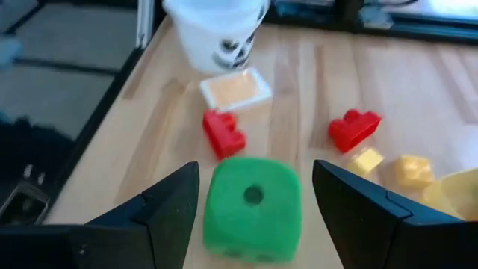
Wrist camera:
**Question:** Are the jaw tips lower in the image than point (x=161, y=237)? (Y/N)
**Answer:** N.

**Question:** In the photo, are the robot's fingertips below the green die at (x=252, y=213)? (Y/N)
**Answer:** N.

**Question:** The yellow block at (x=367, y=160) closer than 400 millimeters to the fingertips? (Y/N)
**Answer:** Y.

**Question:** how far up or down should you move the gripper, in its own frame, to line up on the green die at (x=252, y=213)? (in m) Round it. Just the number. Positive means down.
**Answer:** 0.07

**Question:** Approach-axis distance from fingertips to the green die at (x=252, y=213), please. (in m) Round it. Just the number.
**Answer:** 0.06

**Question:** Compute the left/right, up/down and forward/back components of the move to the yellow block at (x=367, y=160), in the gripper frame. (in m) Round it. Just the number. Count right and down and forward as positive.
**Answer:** (0.14, 0.07, 0.15)

